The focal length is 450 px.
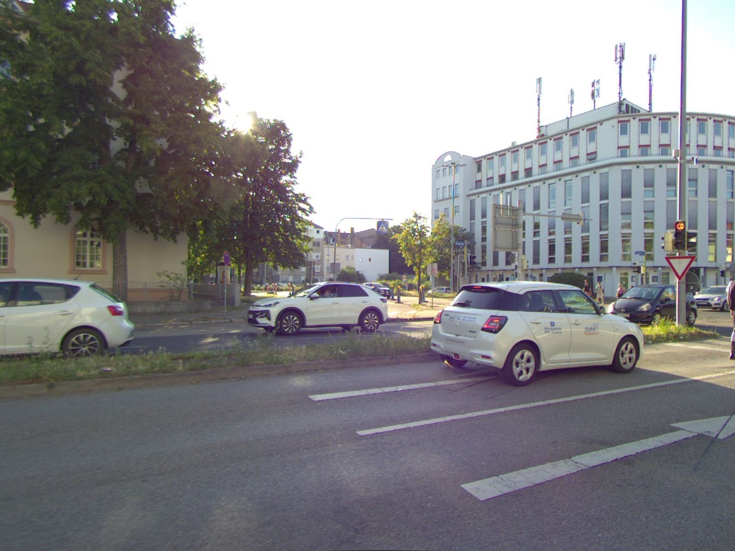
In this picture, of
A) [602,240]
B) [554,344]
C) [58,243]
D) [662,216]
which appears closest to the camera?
[554,344]

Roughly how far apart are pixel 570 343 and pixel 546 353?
20.8 inches

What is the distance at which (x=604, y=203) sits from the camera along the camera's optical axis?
5393 cm

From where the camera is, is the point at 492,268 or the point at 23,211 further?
the point at 492,268

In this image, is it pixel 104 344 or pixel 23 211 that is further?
pixel 23 211

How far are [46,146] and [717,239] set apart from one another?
6308 cm

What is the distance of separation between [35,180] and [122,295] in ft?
42.4

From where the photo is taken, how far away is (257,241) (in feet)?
150

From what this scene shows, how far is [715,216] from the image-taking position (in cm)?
5145

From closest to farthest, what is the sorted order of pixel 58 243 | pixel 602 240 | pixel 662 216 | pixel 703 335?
pixel 703 335 → pixel 58 243 → pixel 662 216 → pixel 602 240

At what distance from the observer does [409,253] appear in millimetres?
55071

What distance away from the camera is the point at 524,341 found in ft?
21.7

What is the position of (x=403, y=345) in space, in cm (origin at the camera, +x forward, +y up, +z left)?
(845, -127, -68)

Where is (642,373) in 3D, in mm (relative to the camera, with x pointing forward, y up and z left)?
(7173, -1527, -4489)

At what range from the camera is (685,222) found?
51.3 metres

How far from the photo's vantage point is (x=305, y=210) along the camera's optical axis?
42.2m

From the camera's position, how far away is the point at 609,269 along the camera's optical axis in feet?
178

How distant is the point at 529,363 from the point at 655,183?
56104mm

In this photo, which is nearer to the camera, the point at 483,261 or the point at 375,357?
the point at 375,357

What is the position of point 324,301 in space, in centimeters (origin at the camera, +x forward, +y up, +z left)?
(1348, -75, 126)

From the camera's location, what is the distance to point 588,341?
7.18 meters

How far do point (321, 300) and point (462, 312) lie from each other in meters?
7.17

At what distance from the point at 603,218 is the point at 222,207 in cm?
4860
